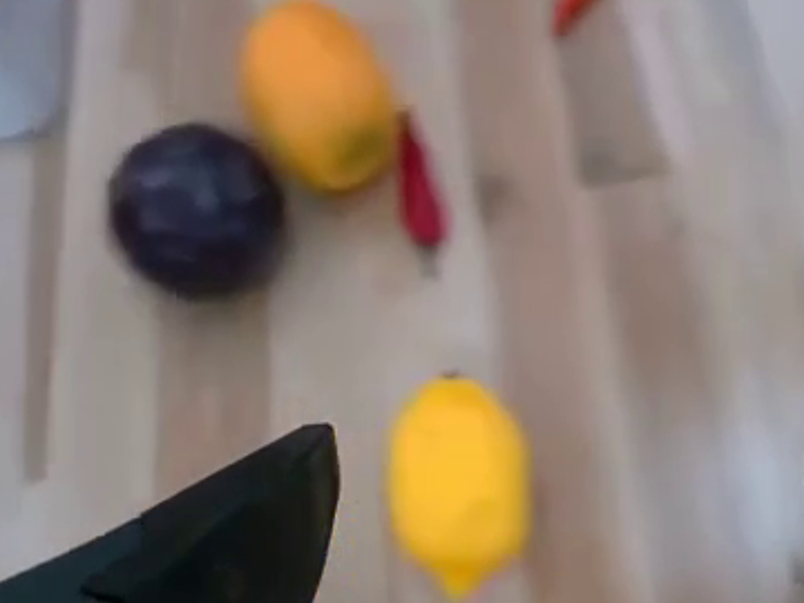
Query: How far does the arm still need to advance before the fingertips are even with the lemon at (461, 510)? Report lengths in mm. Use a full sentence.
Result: Moving straight along its axis, the tool tip reaches the level of the lemon at (461, 510) after 92 mm.
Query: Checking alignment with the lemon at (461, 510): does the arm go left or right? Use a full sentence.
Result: To bring the tool in line with the lemon at (461, 510), nudge it left.
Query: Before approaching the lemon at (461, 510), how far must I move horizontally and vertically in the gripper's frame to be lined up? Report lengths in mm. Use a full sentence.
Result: The sideways and vertical offset from the gripper's axis to the lemon at (461, 510) is 25 mm to the left and 72 mm down.
